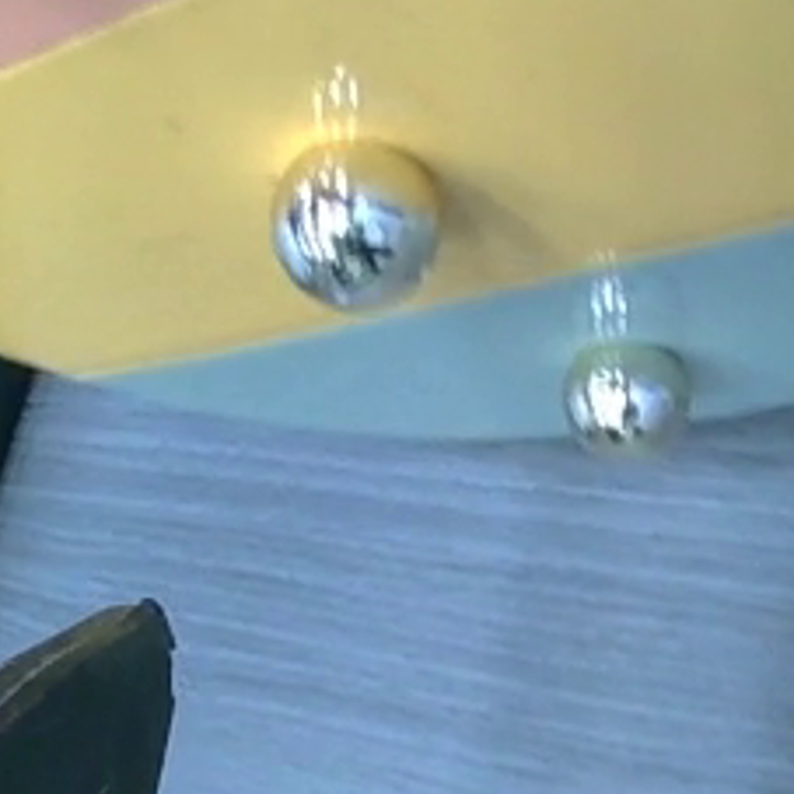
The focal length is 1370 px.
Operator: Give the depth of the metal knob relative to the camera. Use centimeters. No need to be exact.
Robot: around 18 centimeters
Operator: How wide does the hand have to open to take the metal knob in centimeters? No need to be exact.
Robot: around 2 centimeters
